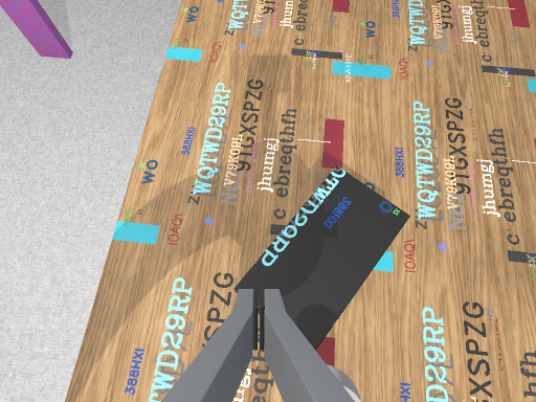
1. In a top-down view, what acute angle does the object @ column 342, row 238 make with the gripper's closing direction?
51 deg
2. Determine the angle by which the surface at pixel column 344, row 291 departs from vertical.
90 deg
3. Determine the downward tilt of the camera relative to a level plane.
68 deg
